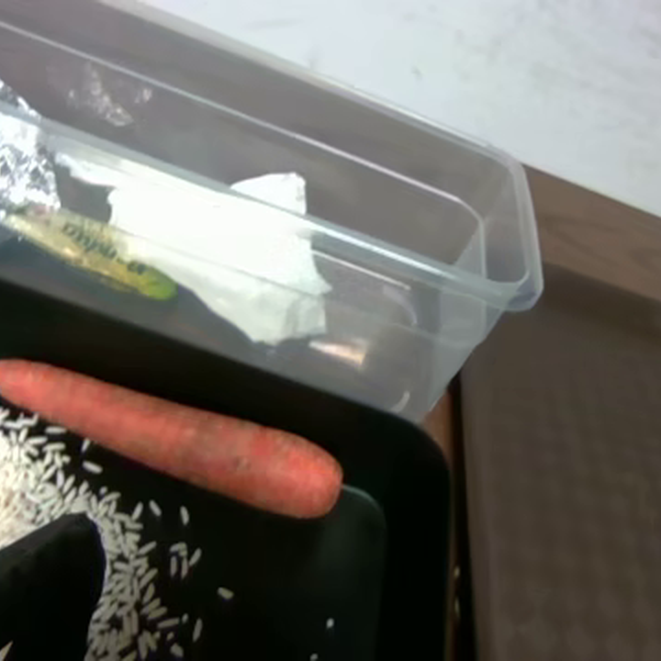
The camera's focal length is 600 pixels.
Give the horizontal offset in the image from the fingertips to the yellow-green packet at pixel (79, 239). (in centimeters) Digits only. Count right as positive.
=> -11.9
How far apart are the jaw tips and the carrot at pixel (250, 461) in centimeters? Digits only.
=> 12.7
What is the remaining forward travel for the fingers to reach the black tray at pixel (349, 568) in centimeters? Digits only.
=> 8.9
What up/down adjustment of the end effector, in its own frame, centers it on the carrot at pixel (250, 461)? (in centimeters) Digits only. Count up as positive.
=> -6.3
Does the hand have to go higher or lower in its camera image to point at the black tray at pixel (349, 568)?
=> down
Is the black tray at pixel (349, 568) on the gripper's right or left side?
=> left
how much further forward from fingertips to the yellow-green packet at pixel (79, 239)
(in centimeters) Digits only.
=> 15.1
